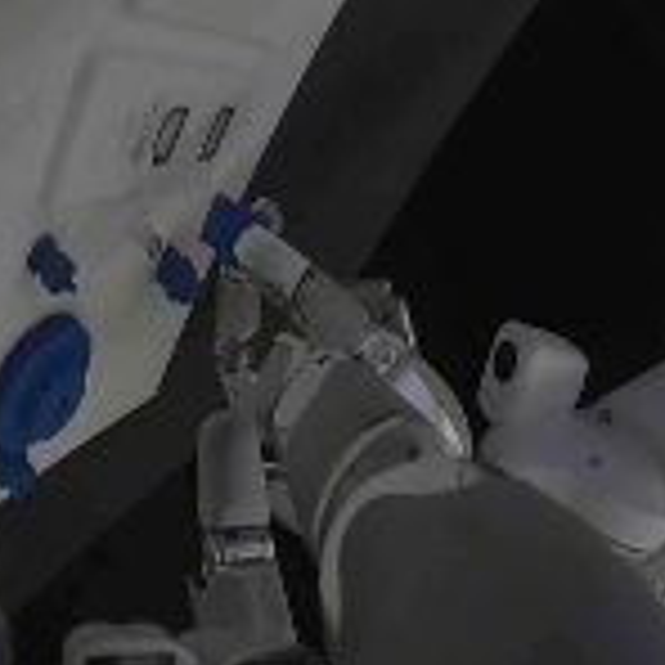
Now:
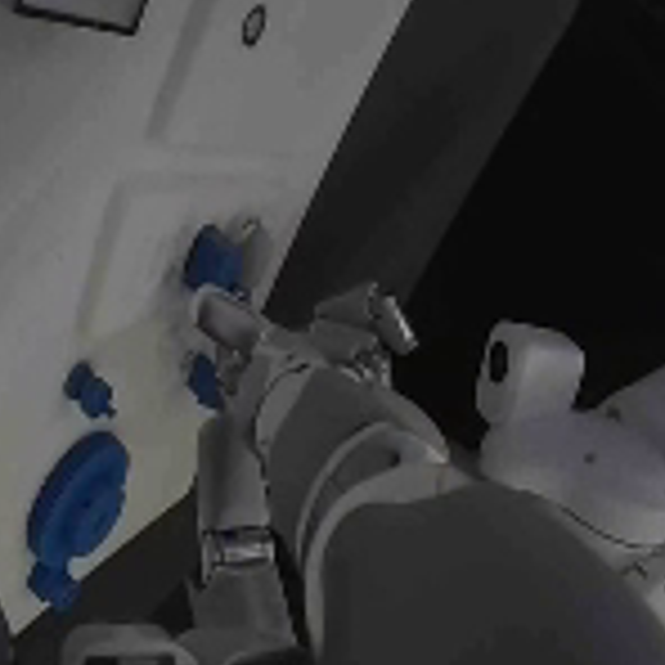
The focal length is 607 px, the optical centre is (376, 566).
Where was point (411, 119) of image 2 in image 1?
[397, 31]
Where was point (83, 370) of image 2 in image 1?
[46, 243]
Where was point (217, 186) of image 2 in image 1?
[192, 66]
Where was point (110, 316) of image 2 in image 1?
[76, 189]
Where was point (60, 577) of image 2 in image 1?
[19, 463]
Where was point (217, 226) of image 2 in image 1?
[190, 109]
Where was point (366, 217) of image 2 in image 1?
[346, 128]
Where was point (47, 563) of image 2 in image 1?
[5, 447]
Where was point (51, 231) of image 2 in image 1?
[19, 91]
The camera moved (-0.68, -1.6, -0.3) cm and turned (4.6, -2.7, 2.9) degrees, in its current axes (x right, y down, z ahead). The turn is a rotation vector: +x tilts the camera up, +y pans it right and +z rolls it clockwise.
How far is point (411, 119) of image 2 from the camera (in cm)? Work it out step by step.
In image 1: (397, 31)
Lens distortion: too large to triangulate
Depth ≈ 38.2 cm
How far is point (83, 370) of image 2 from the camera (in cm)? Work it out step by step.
In image 1: (46, 243)
Lens distortion: too large to triangulate
Depth ≈ 22.1 cm
